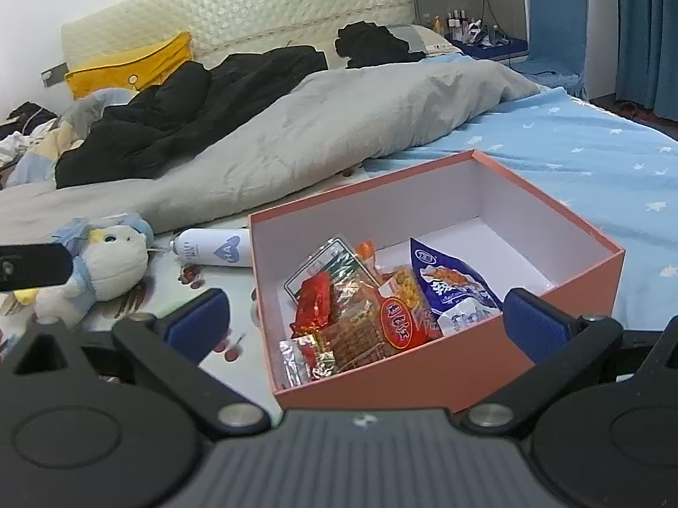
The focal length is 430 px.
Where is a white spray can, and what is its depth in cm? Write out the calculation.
Pixel: (195, 245)
Endpoints: (211, 228), (211, 265)
Size in pixels = 265 - 228 = 37 px
Real size ≈ 5.7 cm
Depth = focal length * real size / size in pixels = 430 * 5.7 / 37 = 66.2 cm
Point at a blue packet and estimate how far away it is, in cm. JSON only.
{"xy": [461, 300], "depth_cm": 41.9}
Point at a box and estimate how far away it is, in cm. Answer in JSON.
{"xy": [467, 206], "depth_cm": 63.0}
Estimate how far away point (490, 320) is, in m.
0.302
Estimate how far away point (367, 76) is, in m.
1.064
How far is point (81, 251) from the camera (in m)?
0.566
